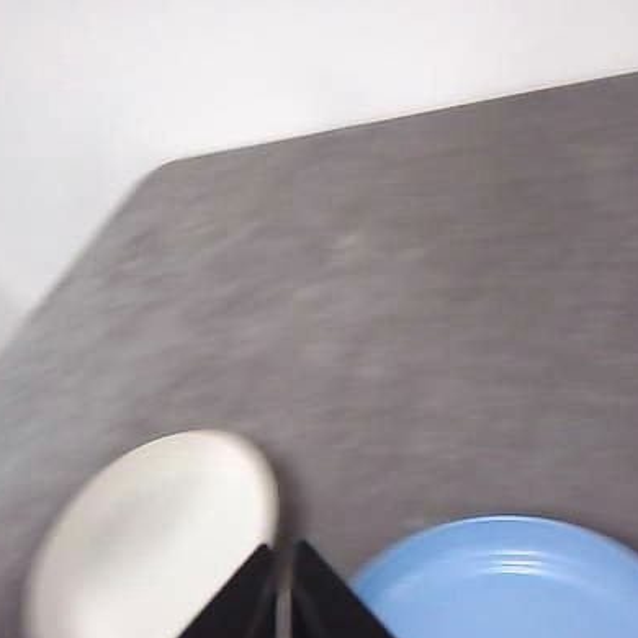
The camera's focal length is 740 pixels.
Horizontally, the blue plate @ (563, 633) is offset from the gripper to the right.
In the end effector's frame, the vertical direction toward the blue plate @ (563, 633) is down.
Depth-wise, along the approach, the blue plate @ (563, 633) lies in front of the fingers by 20.1 cm.
